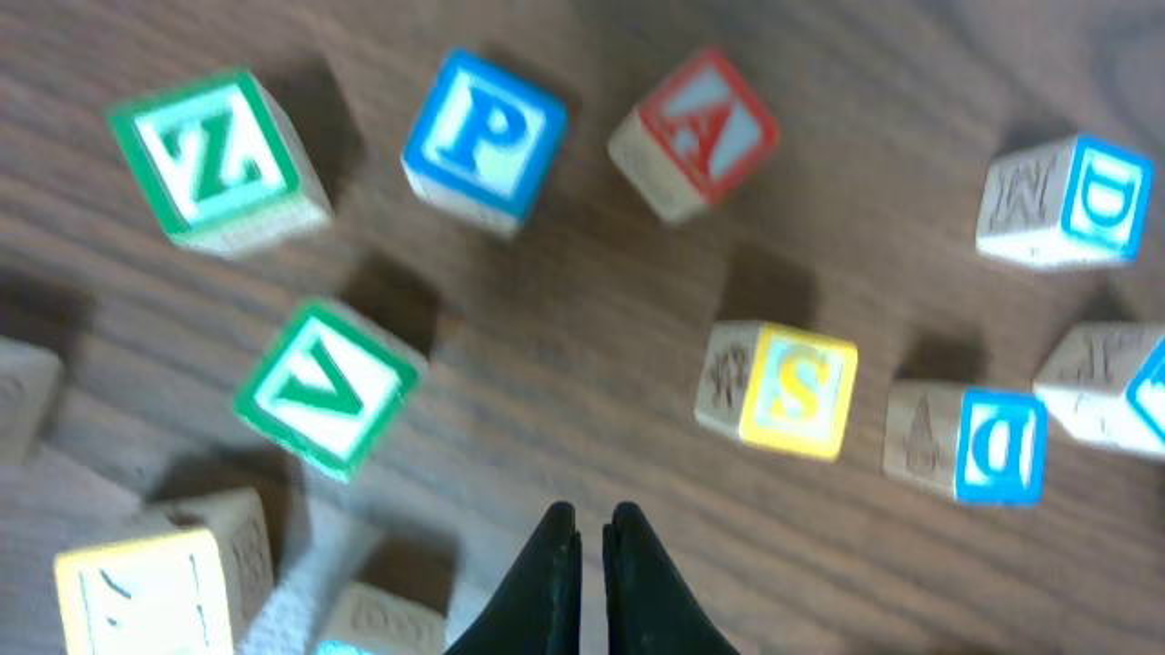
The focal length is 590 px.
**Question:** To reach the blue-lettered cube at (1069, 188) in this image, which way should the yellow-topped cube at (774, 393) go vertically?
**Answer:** up

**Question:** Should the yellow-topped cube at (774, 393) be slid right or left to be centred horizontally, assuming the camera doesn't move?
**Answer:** left

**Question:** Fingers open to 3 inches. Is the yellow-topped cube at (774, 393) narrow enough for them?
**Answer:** yes

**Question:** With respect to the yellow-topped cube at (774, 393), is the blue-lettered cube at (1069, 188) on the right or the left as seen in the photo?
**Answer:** right

